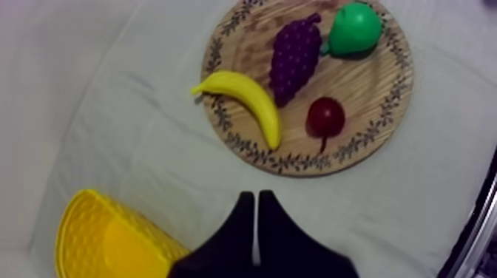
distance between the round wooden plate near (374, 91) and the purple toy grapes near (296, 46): 127 mm.
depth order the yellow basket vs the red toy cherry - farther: The yellow basket.
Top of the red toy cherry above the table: 45 mm.
